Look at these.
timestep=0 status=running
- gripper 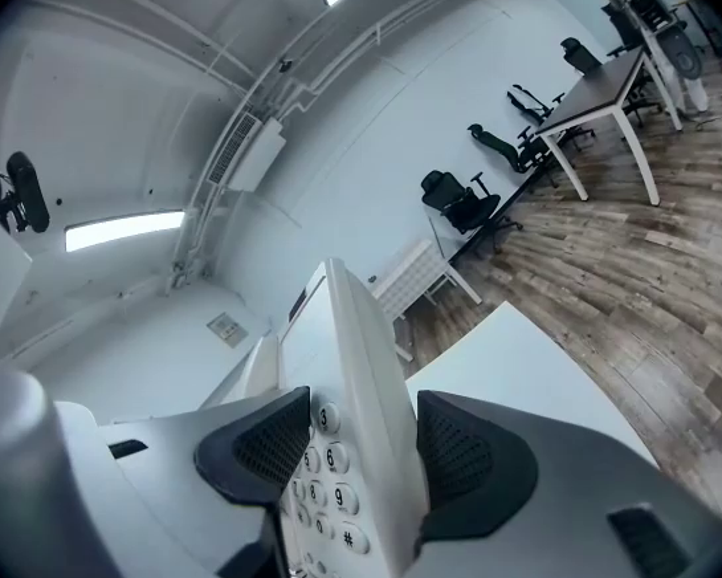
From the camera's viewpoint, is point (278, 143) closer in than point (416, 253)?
no
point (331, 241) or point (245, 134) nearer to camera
point (245, 134)
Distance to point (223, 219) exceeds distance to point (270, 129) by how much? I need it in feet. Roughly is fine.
roughly 3 ft
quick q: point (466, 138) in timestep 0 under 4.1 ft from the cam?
no
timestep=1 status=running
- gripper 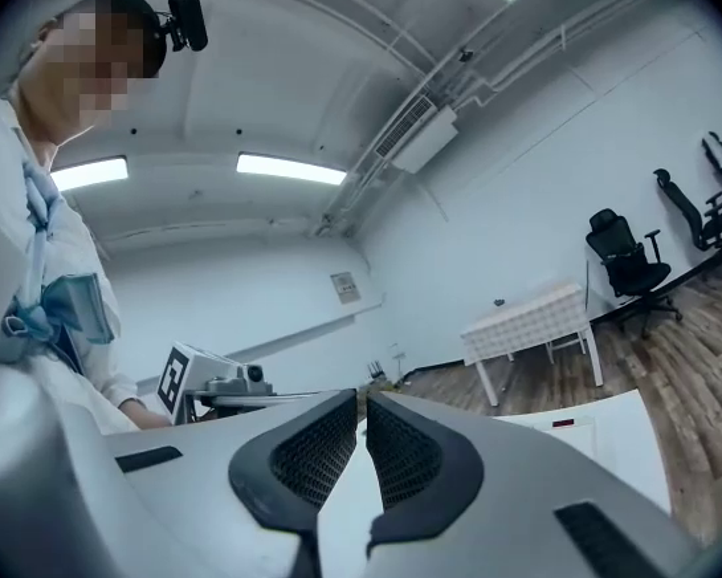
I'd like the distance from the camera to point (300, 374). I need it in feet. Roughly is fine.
roughly 8 ft
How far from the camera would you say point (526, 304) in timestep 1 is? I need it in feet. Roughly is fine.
roughly 4 ft
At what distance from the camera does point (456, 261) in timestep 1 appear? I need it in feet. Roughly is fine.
roughly 9 ft
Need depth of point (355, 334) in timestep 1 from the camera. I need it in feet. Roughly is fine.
roughly 10 ft
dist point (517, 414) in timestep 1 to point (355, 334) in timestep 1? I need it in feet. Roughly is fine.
roughly 8 ft
